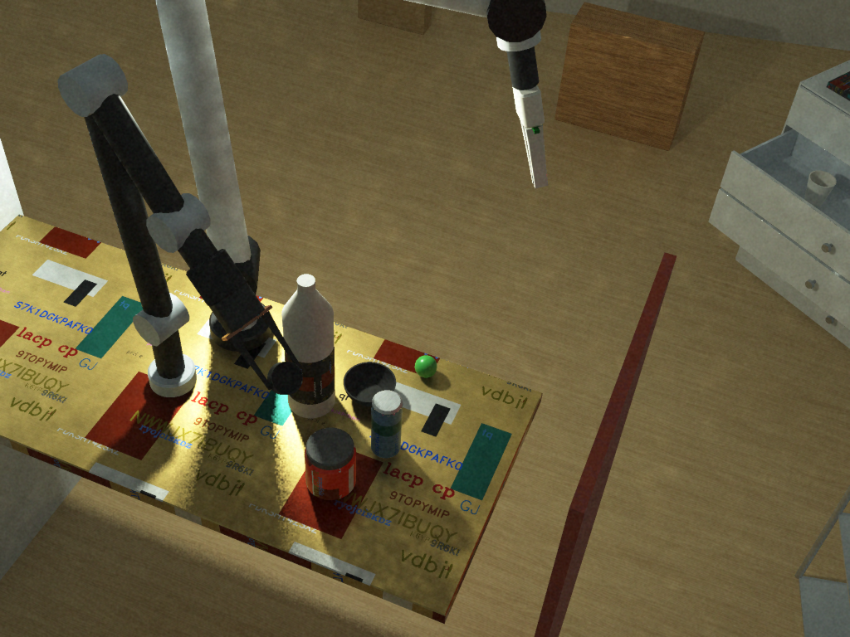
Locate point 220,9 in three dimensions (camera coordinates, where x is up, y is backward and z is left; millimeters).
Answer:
(1381, -4580, 914)

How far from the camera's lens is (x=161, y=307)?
1.758 m

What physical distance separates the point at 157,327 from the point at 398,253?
1.825 metres

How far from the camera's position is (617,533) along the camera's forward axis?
2.802 meters

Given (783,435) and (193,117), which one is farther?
(783,435)

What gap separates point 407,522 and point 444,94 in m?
2.781

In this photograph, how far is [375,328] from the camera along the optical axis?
3.287 metres

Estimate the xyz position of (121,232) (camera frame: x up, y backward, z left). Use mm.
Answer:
(138, -1651, 488)

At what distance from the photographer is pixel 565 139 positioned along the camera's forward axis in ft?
13.242

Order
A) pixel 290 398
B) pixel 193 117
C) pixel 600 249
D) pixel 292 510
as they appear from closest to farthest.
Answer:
pixel 193 117 → pixel 292 510 → pixel 290 398 → pixel 600 249

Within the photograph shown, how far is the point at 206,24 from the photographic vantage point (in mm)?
1525

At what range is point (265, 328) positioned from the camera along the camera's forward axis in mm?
1985

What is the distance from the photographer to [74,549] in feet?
8.814

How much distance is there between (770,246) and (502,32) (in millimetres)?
1789

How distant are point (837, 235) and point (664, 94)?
1187mm

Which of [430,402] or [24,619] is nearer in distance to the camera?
[430,402]

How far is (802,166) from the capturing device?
10.701 ft
